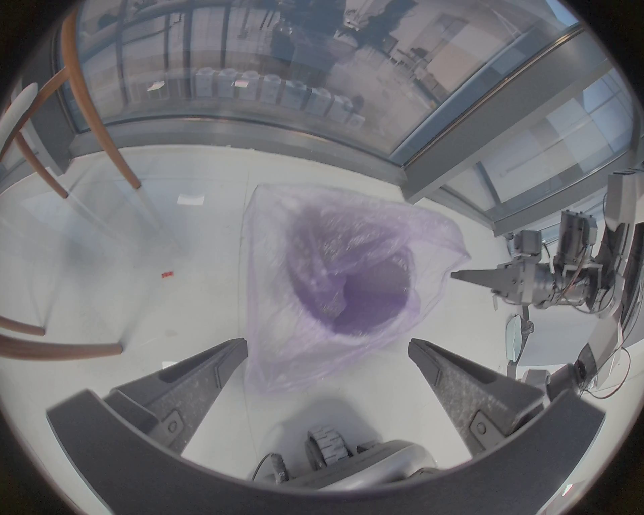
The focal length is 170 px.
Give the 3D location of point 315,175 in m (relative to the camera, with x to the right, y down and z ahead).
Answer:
(-0.021, -0.290, 0.579)

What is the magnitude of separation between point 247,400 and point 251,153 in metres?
0.692

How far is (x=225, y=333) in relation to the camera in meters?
0.341

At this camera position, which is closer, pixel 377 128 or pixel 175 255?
pixel 175 255

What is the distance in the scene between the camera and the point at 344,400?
38.2 centimetres

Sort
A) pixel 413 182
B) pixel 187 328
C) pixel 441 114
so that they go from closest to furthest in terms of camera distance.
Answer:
pixel 187 328
pixel 441 114
pixel 413 182

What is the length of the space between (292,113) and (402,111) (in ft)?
1.235

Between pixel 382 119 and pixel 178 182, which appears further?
pixel 382 119

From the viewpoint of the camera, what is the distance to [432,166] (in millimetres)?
567

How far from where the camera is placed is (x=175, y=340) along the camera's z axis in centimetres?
29.0

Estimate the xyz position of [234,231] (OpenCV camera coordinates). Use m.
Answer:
(-0.219, -0.066, 0.409)

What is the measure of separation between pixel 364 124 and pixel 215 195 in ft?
1.803

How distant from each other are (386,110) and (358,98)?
0.109 metres

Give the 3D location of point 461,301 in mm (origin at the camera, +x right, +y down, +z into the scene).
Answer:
(698, 217, 716)

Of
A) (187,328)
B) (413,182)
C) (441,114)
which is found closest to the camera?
(187,328)

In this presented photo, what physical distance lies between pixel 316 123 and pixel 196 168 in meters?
0.415

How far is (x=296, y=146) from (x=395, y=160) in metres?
0.451

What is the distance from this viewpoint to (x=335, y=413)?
0.361 m

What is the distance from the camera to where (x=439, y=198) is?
2.689ft

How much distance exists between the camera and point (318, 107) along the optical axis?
1.485 ft

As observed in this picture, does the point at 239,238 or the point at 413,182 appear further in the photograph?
the point at 413,182

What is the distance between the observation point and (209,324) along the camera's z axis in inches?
13.14

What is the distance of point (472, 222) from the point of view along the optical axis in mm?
1065
